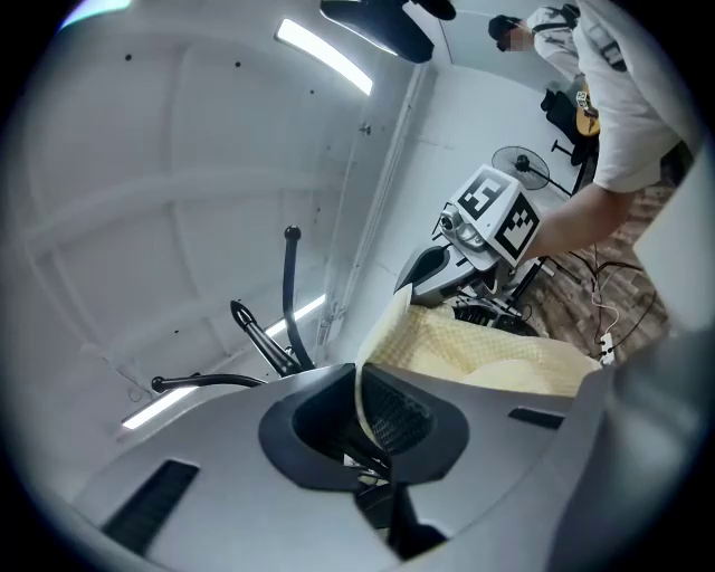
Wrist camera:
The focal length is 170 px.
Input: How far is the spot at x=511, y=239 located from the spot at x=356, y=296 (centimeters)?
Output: 406.9cm
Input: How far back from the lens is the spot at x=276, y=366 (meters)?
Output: 0.187m
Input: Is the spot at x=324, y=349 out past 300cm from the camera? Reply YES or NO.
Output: YES
